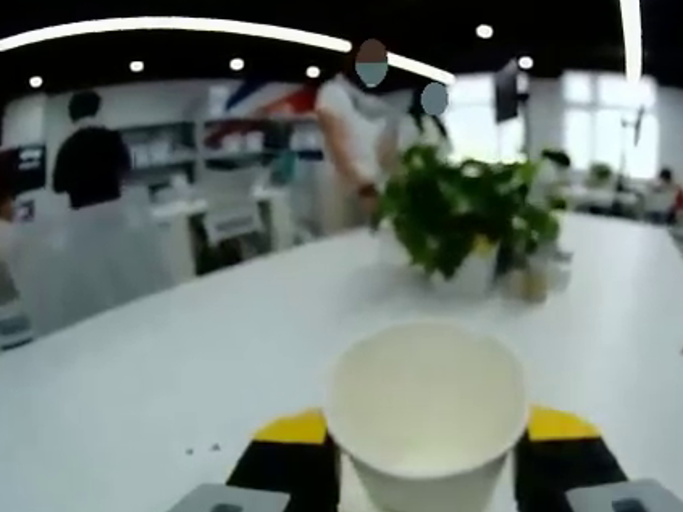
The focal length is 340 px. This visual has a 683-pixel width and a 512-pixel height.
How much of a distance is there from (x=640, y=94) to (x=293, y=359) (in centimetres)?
568.9

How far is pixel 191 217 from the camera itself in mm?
2539

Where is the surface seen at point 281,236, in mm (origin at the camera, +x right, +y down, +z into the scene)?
(-489, -156, 2782)

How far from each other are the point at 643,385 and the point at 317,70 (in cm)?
660.9

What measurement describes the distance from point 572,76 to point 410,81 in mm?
2796

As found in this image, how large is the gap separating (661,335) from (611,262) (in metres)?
0.45

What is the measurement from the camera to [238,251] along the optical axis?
2.86m

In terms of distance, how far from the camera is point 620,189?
215.3 cm

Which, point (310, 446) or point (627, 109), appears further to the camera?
point (627, 109)

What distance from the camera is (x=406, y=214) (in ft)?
2.12

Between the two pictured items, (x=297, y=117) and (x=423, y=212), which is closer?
(x=423, y=212)

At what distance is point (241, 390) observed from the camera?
0.44m

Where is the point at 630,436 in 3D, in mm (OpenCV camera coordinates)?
(311, 208, 243)

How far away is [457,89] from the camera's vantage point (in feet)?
17.16

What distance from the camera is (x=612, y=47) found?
3039mm

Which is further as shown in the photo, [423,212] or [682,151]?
[682,151]

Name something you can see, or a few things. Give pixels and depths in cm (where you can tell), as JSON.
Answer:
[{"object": "white paper cup", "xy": [427, 414]}, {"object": "potted plant", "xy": [469, 210], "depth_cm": 53.7}, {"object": "white table", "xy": [154, 369], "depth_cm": 49.4}]

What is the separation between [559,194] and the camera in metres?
2.82
